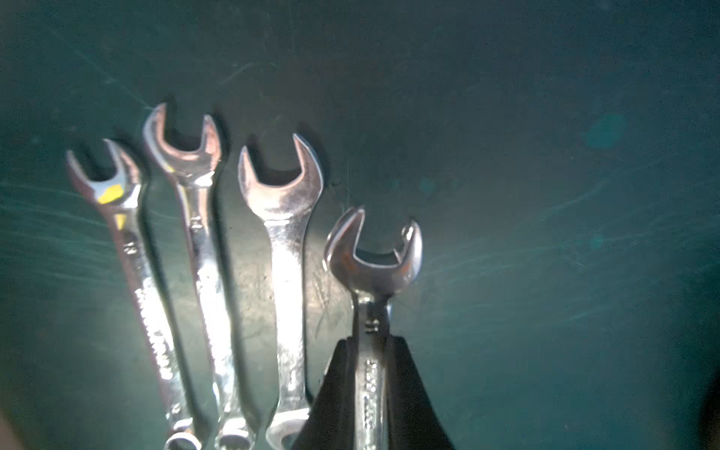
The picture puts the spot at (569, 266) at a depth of 13.3 cm.
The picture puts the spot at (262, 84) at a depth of 9.9 cm.
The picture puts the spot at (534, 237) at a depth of 12.7 cm.
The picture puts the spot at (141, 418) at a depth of 13.9 cm.
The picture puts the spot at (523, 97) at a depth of 10.8 cm.
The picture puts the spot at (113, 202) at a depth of 10.4 cm.
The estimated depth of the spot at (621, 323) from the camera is 14.7 cm.
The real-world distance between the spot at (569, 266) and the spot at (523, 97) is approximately 8.6 cm.
